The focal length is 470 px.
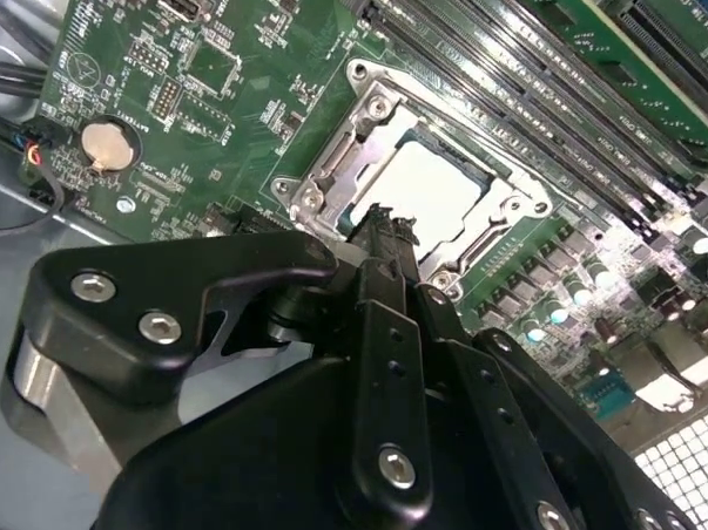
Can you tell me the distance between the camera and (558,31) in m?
0.153

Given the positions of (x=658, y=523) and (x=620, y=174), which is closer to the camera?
(x=658, y=523)

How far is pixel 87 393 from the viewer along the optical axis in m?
0.066

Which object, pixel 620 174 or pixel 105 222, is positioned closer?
pixel 620 174

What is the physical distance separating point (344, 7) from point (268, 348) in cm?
12.0

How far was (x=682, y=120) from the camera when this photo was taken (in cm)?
15.3

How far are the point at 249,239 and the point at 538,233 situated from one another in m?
0.146

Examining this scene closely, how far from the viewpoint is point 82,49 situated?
16.7cm

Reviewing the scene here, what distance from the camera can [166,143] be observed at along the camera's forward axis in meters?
0.186

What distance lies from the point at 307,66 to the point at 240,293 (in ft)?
0.362

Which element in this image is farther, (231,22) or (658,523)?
(231,22)

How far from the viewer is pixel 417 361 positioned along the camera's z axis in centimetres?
8.8

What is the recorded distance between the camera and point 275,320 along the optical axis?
0.348ft

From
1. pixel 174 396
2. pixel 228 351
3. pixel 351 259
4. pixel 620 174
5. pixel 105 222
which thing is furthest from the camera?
pixel 105 222

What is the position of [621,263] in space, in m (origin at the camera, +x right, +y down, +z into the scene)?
(0.122, -0.001, 0.211)

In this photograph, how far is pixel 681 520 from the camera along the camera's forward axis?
0.081 meters

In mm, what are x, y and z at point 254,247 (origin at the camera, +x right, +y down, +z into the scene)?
(-21, -4, 99)

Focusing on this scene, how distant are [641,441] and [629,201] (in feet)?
0.403

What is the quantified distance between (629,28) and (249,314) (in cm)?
15.2

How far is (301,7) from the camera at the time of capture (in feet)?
0.520

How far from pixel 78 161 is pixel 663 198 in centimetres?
23.8

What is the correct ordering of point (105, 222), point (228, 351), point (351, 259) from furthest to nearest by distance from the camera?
1. point (105, 222)
2. point (351, 259)
3. point (228, 351)

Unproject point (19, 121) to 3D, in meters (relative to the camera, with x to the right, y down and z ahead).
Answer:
(-0.145, -0.062, 0.198)
